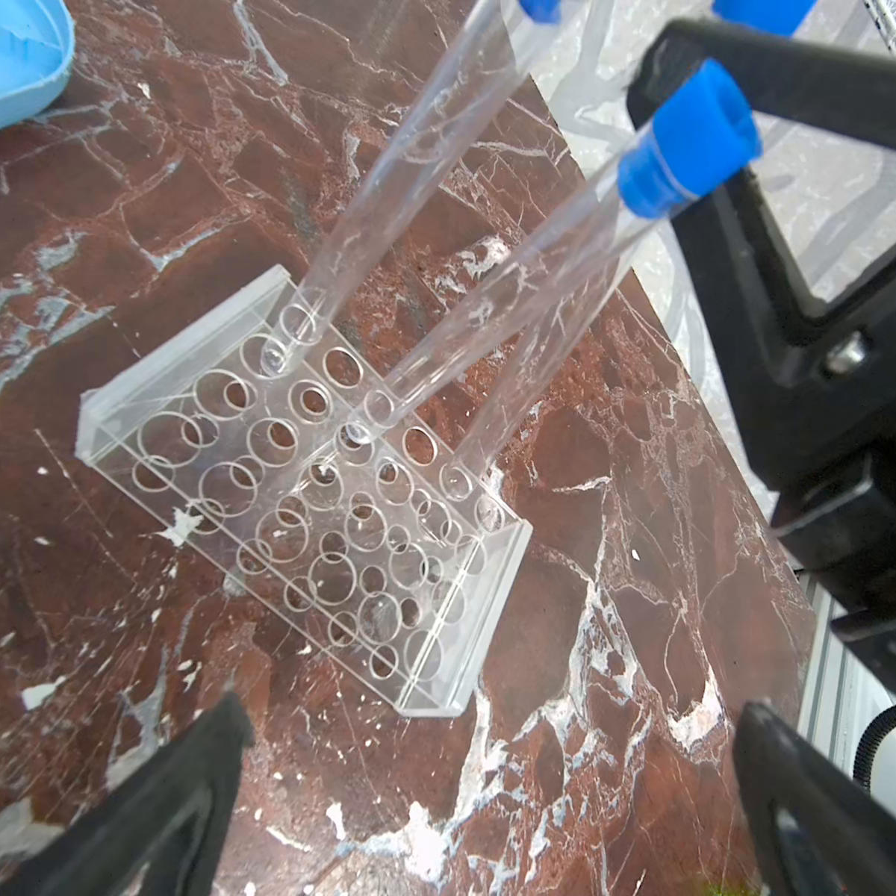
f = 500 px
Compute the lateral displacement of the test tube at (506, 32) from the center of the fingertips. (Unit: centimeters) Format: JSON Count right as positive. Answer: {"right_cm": 0.5}
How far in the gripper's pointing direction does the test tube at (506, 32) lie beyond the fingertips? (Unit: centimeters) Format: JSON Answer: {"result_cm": 5.9}
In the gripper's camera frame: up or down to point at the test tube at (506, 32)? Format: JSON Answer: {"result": "up"}
